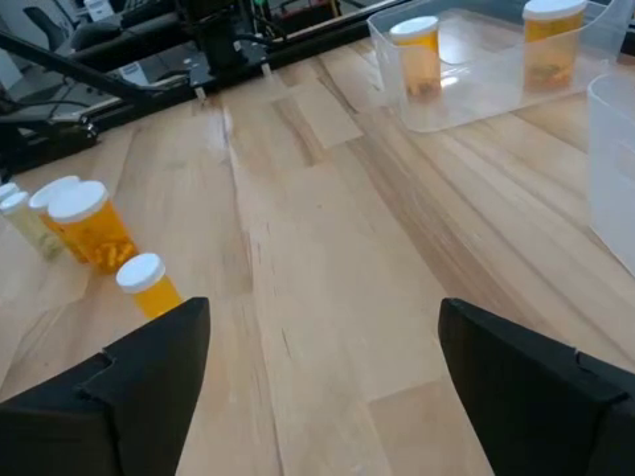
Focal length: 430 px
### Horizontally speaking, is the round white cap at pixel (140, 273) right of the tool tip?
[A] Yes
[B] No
B

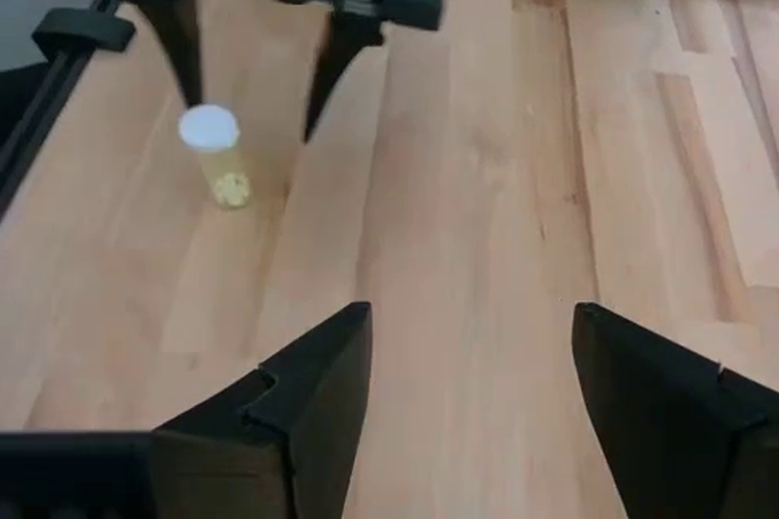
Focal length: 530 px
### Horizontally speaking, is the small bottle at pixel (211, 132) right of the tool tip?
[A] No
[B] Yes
A

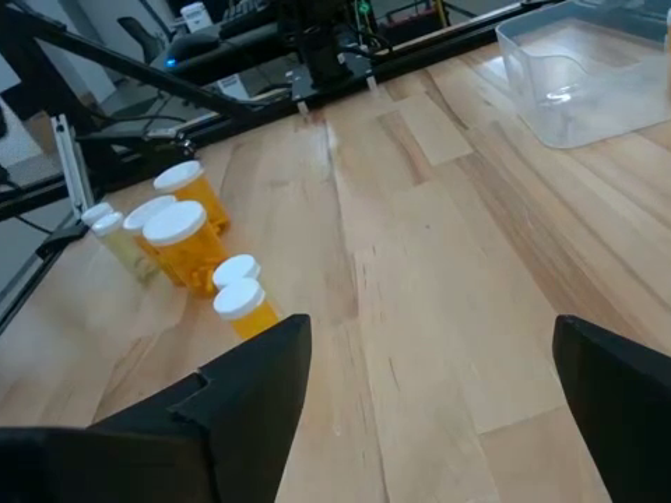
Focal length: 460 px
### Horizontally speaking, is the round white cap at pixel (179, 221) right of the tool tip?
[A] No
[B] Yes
A

